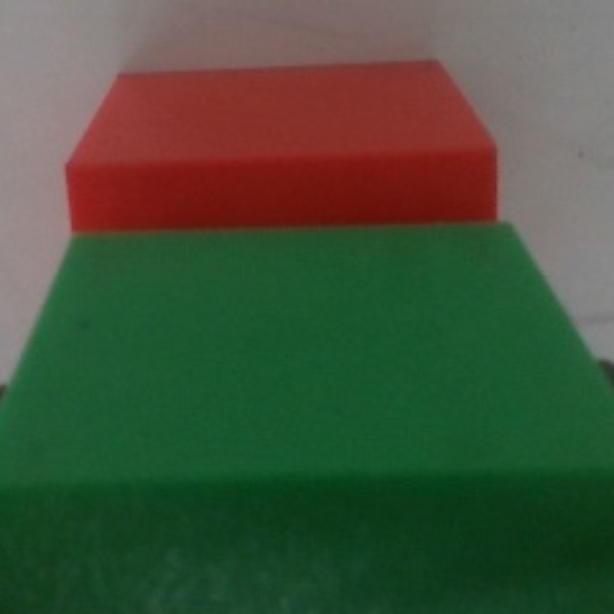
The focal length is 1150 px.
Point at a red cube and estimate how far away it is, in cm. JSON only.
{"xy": [281, 149], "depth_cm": 13.7}
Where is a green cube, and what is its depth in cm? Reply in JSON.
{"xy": [314, 416], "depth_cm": 9.3}
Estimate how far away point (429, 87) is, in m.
0.16
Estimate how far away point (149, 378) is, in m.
0.10
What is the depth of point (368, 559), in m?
0.09
